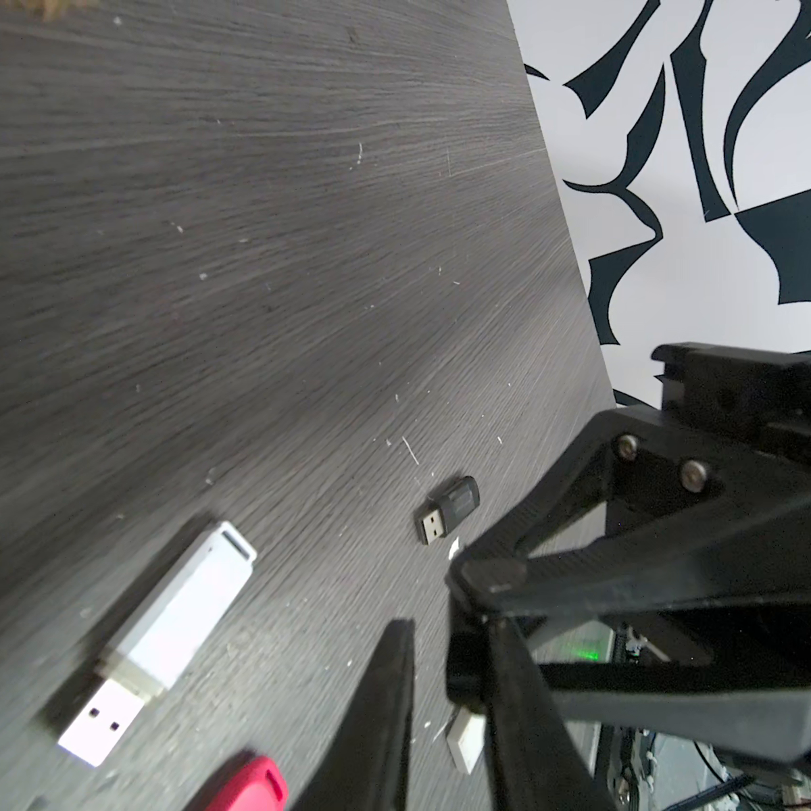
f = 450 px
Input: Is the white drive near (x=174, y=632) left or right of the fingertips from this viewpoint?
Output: Left.
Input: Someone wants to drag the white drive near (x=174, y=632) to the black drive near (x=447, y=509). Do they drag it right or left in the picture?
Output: Right.
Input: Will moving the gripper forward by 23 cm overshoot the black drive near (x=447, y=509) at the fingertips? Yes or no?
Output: Yes.
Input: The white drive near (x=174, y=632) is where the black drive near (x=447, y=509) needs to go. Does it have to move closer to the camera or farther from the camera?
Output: Closer.
